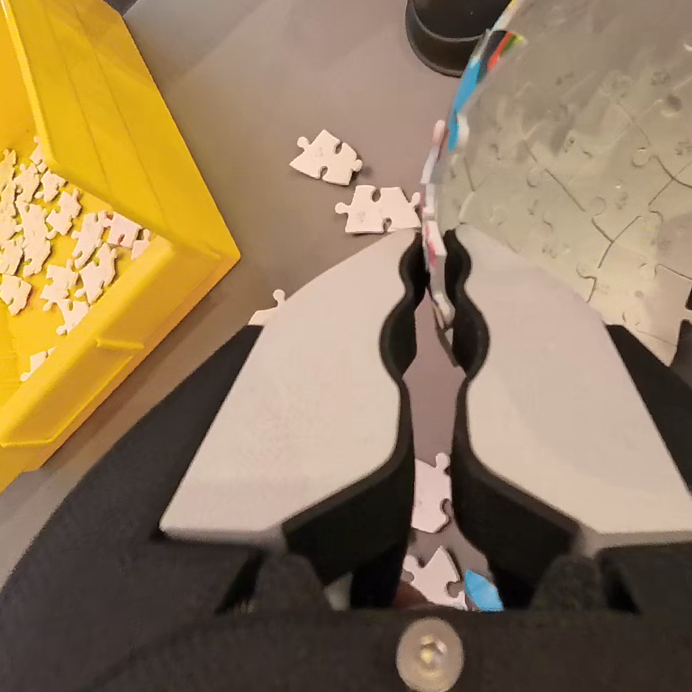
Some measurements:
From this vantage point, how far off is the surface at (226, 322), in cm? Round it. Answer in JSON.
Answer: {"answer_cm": 29}
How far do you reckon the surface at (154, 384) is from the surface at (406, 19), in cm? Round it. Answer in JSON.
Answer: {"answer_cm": 23}
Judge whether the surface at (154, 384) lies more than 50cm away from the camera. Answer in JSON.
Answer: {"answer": false}
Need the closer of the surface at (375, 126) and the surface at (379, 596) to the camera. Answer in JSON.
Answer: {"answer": "surface at (379, 596)"}
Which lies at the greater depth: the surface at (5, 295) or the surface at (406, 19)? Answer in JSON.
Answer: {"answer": "surface at (5, 295)"}
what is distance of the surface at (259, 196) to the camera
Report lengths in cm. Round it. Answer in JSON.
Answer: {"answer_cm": 29}
